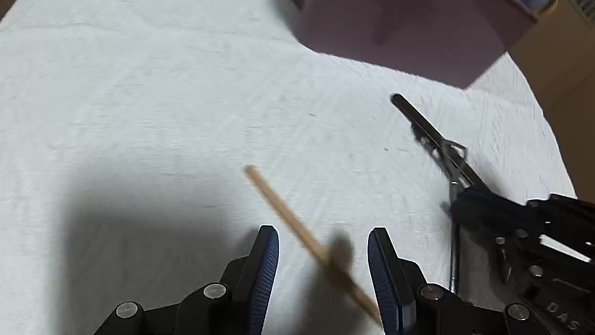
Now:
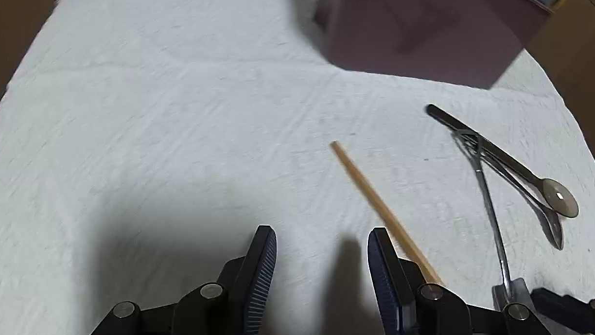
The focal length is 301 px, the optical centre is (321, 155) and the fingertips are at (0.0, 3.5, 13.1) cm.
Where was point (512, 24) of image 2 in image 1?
[497, 26]
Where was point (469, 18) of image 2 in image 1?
[452, 14]
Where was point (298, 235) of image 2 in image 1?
[241, 209]
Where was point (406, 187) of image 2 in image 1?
[361, 174]
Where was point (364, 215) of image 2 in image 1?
[312, 196]
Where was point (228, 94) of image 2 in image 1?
[194, 63]
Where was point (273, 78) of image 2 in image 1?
[241, 52]
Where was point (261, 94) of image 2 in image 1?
[227, 66]
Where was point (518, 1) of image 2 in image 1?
[506, 4]
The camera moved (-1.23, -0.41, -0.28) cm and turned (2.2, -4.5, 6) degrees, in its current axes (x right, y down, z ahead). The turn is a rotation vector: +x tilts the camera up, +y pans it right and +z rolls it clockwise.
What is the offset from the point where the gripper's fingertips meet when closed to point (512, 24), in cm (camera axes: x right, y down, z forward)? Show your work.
Match in image 1: (497, 26)
Lens distortion: too large to triangulate
Depth by eye ~ 18.3 cm
Right of the camera ~ 14.9 cm
Down from the camera ~ -10.3 cm
Offset = (right, down, depth) - fingertips = (14.9, -10.3, 18.3) - (0.0, 3.5, 13.1) = (14.9, -13.8, 5.2) cm
Between the fingers? no
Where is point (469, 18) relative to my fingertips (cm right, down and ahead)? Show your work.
Match in image 1: (452, 14)
Lens distortion: too large to triangulate
Depth by eye ~ 17.7 cm
Right of the camera ~ 10.4 cm
Down from the camera ~ -9.7 cm
Offset = (right, down, depth) - fingertips = (10.4, -9.7, 17.7) - (0.0, 3.5, 13.1) = (10.4, -13.2, 4.6) cm
Between the fingers? no
